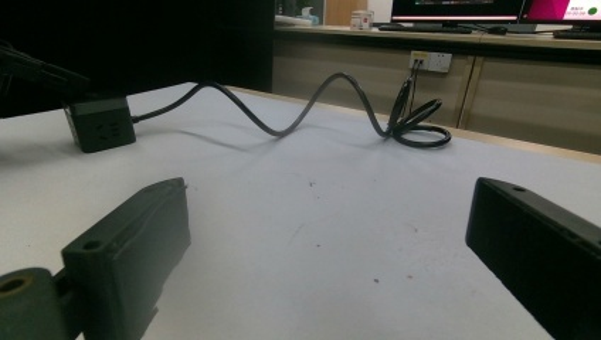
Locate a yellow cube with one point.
I can't see the yellow cube here.

